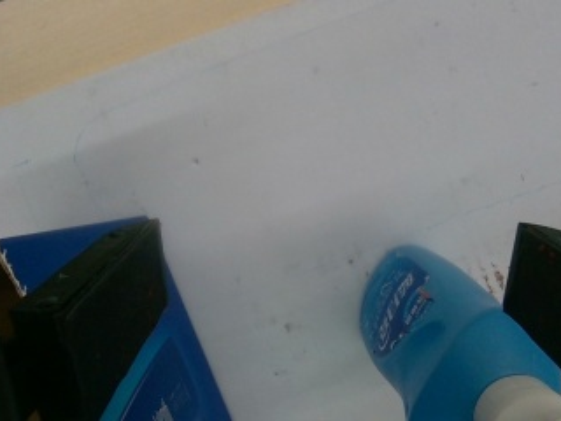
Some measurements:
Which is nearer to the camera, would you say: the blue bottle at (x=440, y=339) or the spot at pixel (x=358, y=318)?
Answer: the blue bottle at (x=440, y=339)
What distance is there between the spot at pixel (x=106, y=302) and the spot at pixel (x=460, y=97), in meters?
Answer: 0.285 m
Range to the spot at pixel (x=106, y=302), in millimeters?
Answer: 72 mm
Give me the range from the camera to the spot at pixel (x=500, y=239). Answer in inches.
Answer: 11.3 in
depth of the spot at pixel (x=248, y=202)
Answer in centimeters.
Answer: 29.1 cm
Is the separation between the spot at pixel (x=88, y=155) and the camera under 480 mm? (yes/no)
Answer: yes
